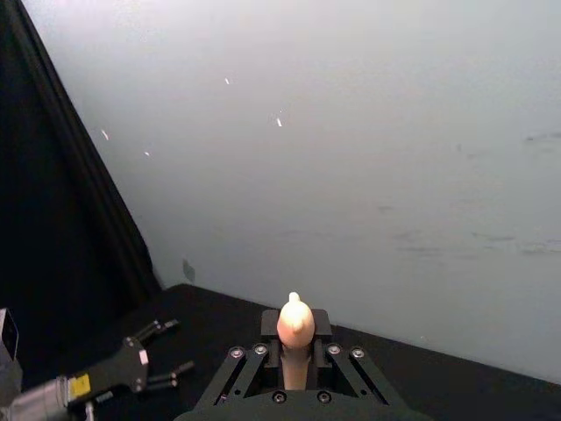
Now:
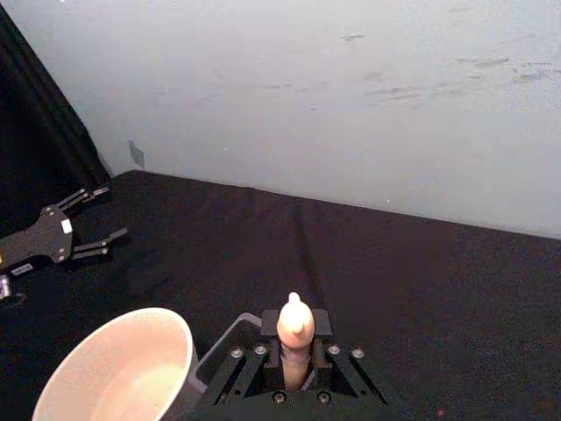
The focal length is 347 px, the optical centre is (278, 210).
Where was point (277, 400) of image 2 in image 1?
on the gripper
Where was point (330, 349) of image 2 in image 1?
on the gripper
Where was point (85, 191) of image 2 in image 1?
[158, 323]
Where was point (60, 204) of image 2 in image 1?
[137, 335]
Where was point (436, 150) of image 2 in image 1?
[462, 299]
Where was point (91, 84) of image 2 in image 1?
[158, 212]
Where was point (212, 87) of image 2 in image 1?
[264, 228]
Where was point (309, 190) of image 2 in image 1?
[349, 321]
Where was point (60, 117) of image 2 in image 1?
[125, 236]
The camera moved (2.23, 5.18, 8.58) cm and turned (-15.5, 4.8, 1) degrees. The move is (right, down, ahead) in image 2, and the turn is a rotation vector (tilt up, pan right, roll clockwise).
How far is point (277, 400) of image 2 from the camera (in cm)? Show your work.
Same point in image 1: it moves with the camera, so can't triangulate
Depth ≈ 9.8 cm
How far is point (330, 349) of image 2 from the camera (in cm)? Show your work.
Same point in image 1: it moves with the camera, so can't triangulate
Depth ≈ 13.5 cm
